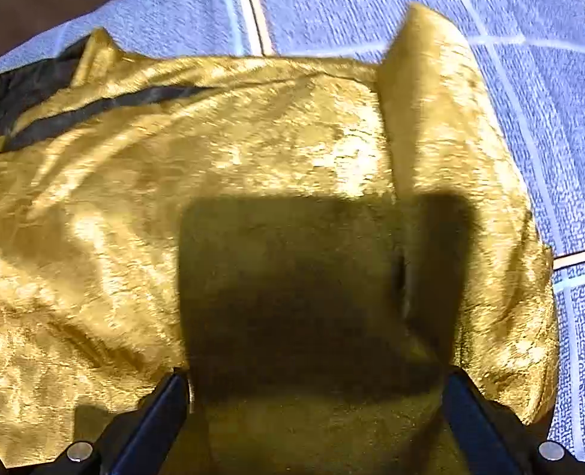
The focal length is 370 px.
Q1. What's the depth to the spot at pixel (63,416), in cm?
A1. about 11.3 cm

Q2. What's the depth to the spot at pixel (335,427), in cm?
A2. about 10.9 cm

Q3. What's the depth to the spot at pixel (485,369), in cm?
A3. about 10.8 cm

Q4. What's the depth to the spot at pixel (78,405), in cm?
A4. about 11.5 cm

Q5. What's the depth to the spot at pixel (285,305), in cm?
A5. about 11.9 cm

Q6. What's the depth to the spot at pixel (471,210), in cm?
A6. about 11.4 cm

